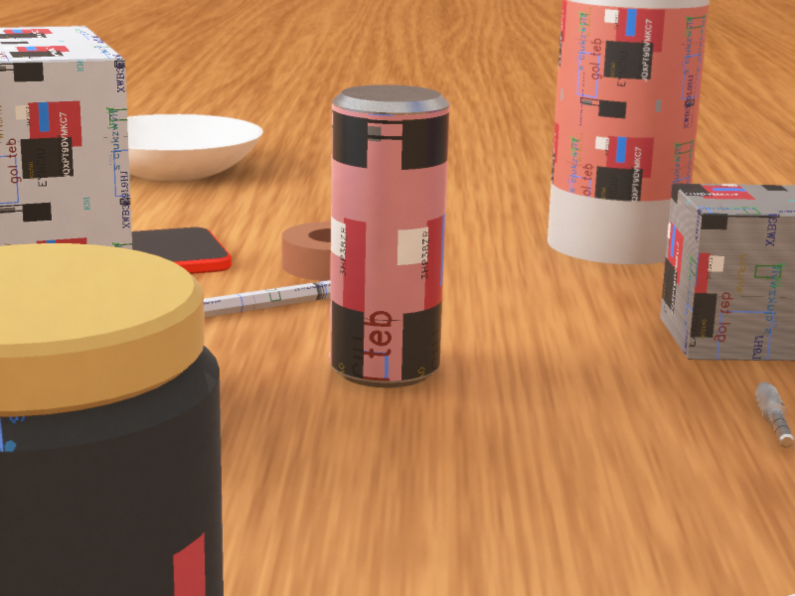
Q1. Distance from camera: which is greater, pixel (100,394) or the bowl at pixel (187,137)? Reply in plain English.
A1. The bowl at pixel (187,137) is the more distant one.

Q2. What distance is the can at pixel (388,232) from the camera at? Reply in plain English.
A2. I'd estimate 0.602 m.

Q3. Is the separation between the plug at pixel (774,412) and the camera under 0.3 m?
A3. No.

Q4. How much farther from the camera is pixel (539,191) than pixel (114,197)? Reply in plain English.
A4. About 0.490 m further away.

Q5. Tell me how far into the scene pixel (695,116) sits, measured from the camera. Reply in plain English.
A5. I'd estimate 0.824 m.

